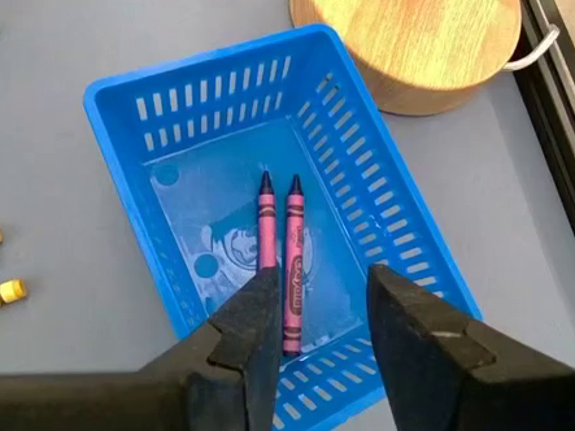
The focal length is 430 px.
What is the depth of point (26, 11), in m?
0.221
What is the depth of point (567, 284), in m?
0.254
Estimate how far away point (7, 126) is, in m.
0.204
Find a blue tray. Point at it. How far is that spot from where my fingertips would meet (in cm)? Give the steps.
Where the fingertips would meet: at (321, 291), depth ≈ 10.9 cm
Blue tray: at (127, 104), depth ≈ 17.3 cm
Ahead = object depth - fingertip depth = 17.3 - 10.9 = 6.4 cm
Right of the fingertips ≈ -7.3 cm
Down from the fingertips ≈ -6.5 cm
Total distance = sqrt(ahead^2 + right^2 + down^2) = sqrt(6.4^2 + (-7.3)^2 + (-6.5)^2) = 11.7 cm
